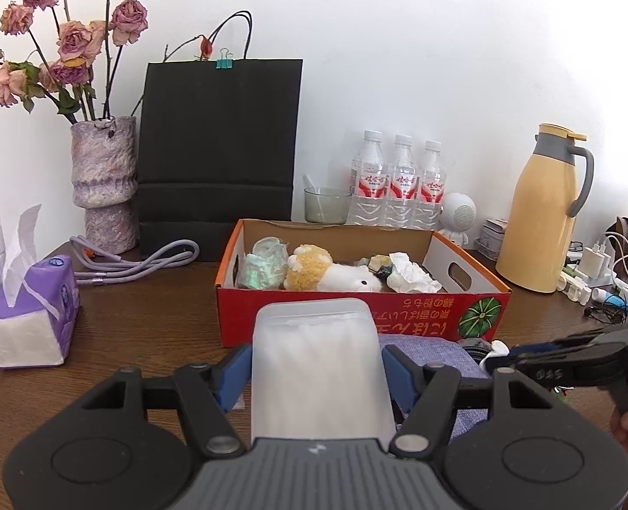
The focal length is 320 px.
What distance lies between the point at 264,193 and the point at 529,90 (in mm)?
660

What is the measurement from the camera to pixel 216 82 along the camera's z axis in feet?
1.378

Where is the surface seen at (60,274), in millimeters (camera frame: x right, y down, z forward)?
(-279, 17, 275)

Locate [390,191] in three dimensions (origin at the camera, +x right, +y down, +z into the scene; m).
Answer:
(0.138, -0.117, 0.571)

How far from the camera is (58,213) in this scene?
1.726 ft

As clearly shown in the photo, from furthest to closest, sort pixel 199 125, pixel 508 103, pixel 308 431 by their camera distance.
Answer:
pixel 508 103 → pixel 199 125 → pixel 308 431

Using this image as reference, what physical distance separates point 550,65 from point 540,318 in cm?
64.0

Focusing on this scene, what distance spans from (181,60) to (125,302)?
40.0 centimetres

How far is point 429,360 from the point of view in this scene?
0.874 ft

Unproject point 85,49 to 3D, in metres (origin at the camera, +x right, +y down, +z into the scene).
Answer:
(-0.309, -0.284, 0.286)

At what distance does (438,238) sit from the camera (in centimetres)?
50.9

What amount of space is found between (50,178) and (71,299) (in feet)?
1.319

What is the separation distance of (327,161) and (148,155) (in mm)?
320

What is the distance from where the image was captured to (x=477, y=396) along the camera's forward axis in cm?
8.3

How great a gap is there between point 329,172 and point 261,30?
1.003 ft

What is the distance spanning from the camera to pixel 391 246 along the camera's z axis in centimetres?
52.6

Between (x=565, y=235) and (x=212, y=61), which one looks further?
(x=565, y=235)

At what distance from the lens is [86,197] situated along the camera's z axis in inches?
16.80

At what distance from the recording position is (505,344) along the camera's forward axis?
344 mm

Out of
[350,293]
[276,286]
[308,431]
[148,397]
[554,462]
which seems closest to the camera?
[554,462]

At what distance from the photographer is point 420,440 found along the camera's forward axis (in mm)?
58

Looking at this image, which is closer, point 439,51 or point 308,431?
point 308,431

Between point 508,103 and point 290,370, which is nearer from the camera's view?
point 290,370
